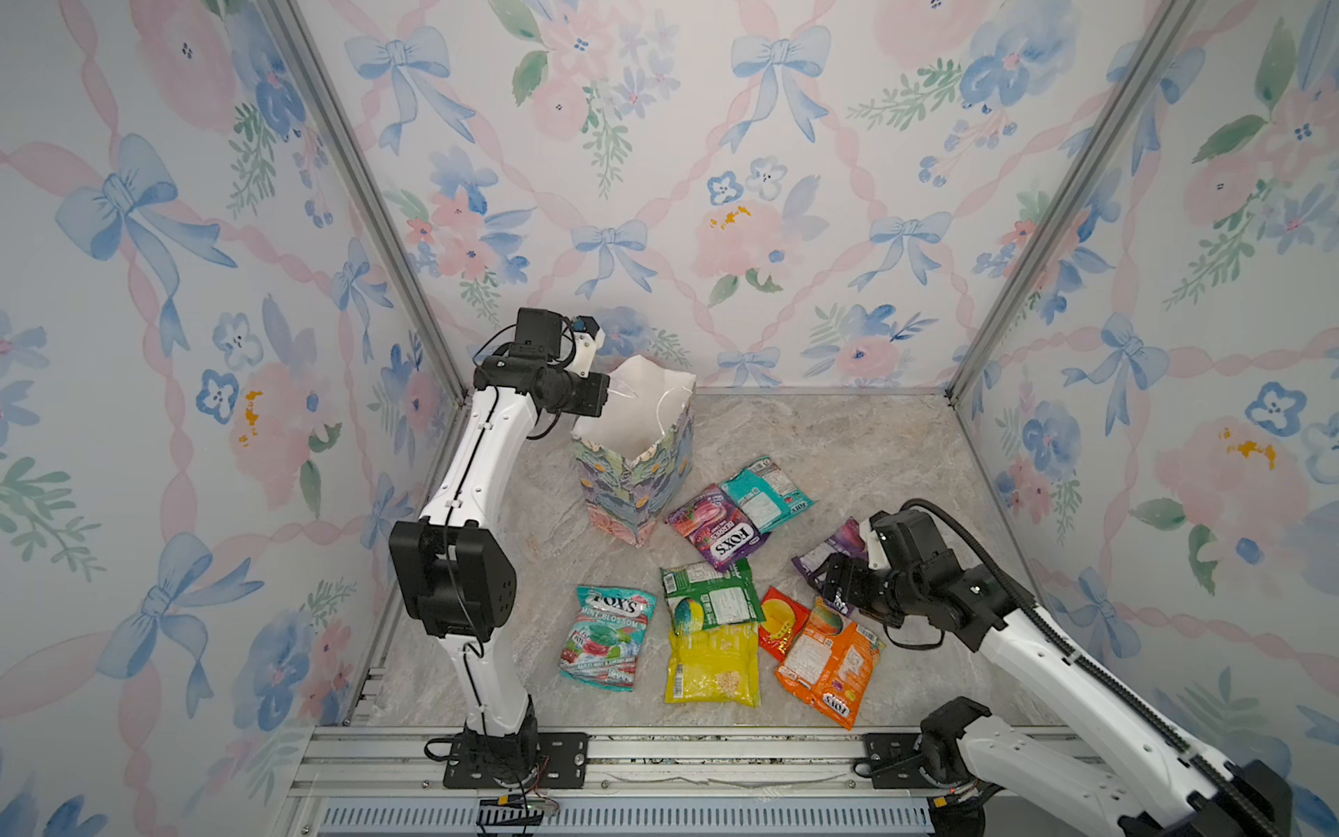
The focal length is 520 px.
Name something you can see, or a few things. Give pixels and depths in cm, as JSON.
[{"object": "teal red Fox's candy bag", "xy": [609, 631], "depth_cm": 84.5}, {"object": "teal mint candy bag", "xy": [766, 492], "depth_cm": 102.5}, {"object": "pink berry candy bag", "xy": [711, 523], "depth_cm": 97.6}, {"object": "green lime candy bag", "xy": [700, 596], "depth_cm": 87.8}]
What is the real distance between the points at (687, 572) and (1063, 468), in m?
0.699
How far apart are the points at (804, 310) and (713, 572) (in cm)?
58.0
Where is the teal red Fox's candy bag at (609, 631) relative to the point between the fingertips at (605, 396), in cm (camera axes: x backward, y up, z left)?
3.4, -38.4, -1.1
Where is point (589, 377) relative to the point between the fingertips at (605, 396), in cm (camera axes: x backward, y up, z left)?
10.3, 1.8, 1.0
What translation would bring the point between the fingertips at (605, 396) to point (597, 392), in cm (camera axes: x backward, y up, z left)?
10.9, -0.4, -0.3
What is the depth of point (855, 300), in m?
1.085
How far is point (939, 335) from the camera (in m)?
1.150
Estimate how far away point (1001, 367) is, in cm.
111.5
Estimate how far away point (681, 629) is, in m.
0.850
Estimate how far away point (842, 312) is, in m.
1.110
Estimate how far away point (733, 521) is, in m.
0.985
